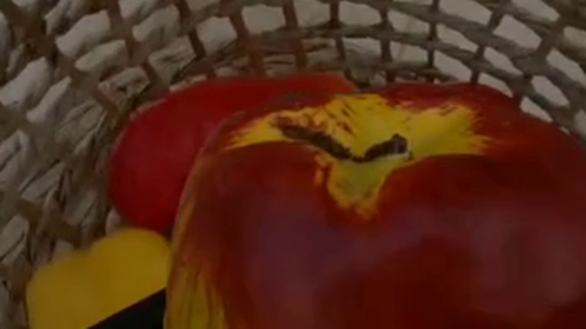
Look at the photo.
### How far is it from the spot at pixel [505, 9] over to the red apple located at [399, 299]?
~19.5 centimetres

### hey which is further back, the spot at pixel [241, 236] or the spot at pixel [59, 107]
the spot at pixel [59, 107]

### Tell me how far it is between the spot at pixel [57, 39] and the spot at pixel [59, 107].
~3.8 centimetres

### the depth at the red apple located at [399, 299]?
~6.1 centimetres

